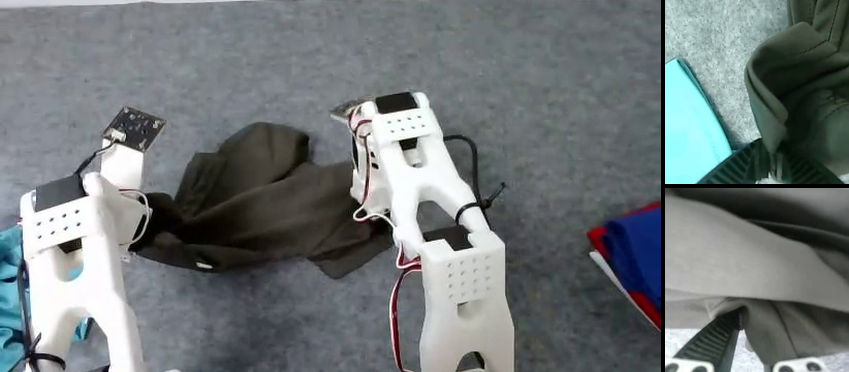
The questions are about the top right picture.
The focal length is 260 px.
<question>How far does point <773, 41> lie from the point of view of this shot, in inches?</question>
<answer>Approx. 5.6 in.</answer>
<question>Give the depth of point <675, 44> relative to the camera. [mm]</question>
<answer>Approx. 180 mm.</answer>
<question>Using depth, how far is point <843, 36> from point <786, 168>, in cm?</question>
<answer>Approx. 8.3 cm.</answer>
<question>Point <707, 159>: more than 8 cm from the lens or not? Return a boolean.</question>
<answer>True</answer>
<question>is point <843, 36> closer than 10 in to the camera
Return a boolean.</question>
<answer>True</answer>
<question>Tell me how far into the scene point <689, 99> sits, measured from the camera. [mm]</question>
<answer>Approx. 181 mm.</answer>
